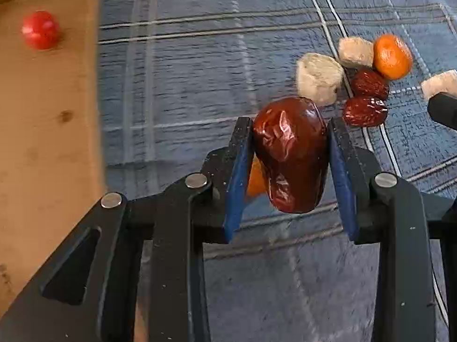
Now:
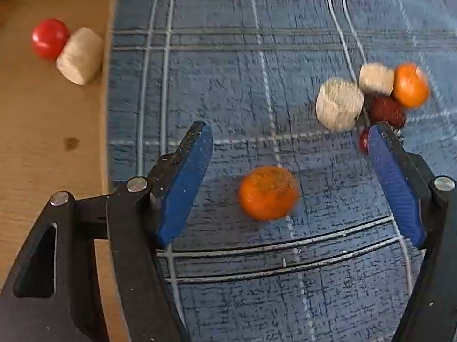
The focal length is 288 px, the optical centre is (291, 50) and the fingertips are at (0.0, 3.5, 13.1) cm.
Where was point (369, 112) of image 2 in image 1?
[351, 85]
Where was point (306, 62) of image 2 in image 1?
[285, 41]
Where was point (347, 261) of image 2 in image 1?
[338, 236]
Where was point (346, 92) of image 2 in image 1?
[323, 65]
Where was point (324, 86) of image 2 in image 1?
[302, 61]
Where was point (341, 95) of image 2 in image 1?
[319, 68]
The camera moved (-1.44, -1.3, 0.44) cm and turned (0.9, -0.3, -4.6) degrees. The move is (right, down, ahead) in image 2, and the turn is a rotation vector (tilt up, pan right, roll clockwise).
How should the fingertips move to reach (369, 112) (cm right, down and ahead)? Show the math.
Match in image 1: (351, 85)
Lens distortion: too large to triangulate
Depth ≈ 19.9 cm
Right of the camera ≈ 5.7 cm
Down from the camera ≈ 4.5 cm
From the fingertips = (right, down, depth) - fingertips = (5.7, 4.5, 19.9) - (0.0, 3.5, 13.1) = (5.7, 1.0, 6.8) cm
Would the fingertips close on that exact spot? no
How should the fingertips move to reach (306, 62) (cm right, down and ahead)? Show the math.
Match in image 1: (285, 41)
Lens distortion: small
Without the rotation = (285, 41) rotated by (-0.9, 0.3, 4.6) degrees = (287, 45)
Shift in x = 287 - 306 = -19 px
Pixels from centre = 287 - 291 = -4 px
Depth = (focal length * move right - pixels from centre * move ahead) / shift = (288 * (-1.44) - (-4) * 0.44) / (-19) = (-414.72 - (-1.76)) / (-19) = -412.96 / (-19) = 21.7 cm
Right of the camera = (x - centre x) * depth / focal length = (306 - 291) * 21.7 / 288 = 1.1 cm
Down from the camera = (y - centre y) * depth / focal length = (62 - 50) * 21.7 / 288 = 0.9 cm
From the fingertips = (right, down, depth) - fingertips = (1.1, 0.9, 21.7) - (0.0, 3.5, 13.1) = (1.1, -2.6, 8.6) cm
Would the fingertips close on that exact spot? no
